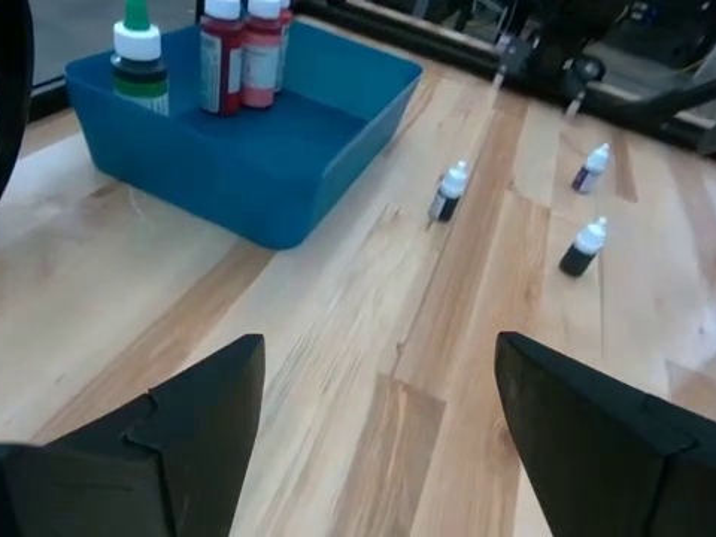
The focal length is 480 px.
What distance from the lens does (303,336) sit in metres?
0.276

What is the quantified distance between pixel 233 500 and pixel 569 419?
0.193 feet

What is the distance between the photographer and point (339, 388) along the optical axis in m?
0.257

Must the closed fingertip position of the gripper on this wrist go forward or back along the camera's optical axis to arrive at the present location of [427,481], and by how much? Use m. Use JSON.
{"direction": "forward", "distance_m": 0.121}

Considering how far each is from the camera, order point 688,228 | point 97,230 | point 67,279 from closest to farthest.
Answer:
point 67,279 < point 97,230 < point 688,228

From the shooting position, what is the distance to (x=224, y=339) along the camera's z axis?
261mm

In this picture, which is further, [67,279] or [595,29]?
[595,29]

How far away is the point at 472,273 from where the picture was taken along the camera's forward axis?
35.4 centimetres

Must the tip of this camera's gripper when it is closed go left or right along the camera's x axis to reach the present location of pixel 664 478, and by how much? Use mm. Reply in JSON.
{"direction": "right", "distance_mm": 31}

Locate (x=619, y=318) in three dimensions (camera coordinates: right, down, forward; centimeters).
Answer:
(19.0, 3.6, 35.7)

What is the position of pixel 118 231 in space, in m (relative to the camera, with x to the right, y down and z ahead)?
(-0.152, -0.023, 0.301)

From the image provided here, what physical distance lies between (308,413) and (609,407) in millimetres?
190

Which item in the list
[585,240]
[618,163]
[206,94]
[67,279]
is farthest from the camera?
[618,163]

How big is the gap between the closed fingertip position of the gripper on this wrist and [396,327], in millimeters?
191

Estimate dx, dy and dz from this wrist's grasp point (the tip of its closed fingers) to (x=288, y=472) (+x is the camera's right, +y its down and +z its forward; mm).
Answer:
(-38, 73, 109)

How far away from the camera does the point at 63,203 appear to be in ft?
1.006

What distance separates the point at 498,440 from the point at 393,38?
2.062ft

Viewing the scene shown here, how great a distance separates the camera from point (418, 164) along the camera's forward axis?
458 mm

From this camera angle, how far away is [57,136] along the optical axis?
0.358 meters

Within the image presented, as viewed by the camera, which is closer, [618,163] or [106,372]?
[106,372]

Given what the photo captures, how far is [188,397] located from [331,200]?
29.2cm

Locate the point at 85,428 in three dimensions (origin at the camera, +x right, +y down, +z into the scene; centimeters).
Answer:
(-3.7, 2.2, 6.3)

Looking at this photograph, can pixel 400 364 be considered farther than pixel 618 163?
No

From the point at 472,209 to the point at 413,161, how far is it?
0.079m

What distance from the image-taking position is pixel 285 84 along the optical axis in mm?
506

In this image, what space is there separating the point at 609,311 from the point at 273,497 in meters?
0.278

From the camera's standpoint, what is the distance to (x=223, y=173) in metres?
0.294
